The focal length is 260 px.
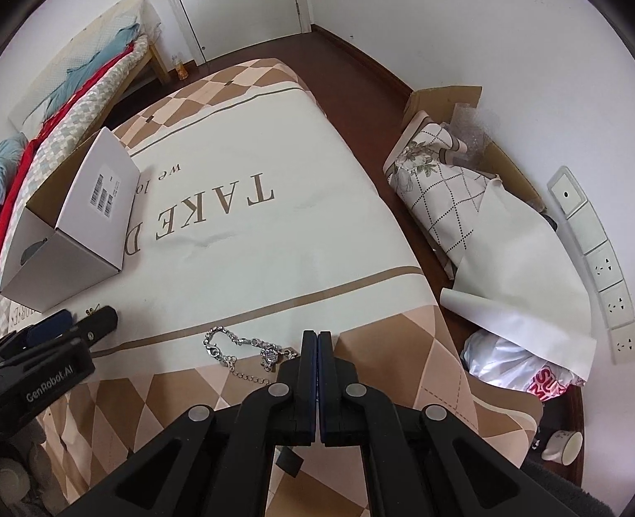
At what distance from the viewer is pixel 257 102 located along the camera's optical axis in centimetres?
22.7

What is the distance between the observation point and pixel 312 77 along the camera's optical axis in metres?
1.055

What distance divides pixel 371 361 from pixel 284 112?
0.218 meters

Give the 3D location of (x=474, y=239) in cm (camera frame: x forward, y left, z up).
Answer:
(39.7, -28.2, 3.8)

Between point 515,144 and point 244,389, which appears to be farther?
point 515,144

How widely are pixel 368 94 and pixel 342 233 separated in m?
1.089

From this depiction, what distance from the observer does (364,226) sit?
0.152 meters

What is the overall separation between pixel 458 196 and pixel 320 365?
1.529ft

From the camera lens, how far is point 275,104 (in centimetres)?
22.1

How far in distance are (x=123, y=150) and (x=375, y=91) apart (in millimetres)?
1106

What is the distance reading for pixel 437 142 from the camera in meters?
0.459

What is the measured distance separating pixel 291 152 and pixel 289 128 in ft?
0.107

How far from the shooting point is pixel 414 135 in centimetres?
48.0

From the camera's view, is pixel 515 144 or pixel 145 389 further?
pixel 515 144

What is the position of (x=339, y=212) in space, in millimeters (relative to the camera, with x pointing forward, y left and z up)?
(158, -14, 29)

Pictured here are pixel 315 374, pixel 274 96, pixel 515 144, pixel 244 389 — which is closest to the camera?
pixel 315 374

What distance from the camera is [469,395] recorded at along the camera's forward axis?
4.19 inches

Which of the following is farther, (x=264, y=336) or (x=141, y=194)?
(x=141, y=194)

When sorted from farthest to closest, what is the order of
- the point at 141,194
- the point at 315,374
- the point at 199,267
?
the point at 141,194 > the point at 199,267 > the point at 315,374

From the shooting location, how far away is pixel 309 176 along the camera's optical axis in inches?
6.81

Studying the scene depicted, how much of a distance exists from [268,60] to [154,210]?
11.01 inches

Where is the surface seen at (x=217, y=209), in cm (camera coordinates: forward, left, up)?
(17.0, 7.1, 3.6)

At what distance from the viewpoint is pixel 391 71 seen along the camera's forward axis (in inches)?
34.40
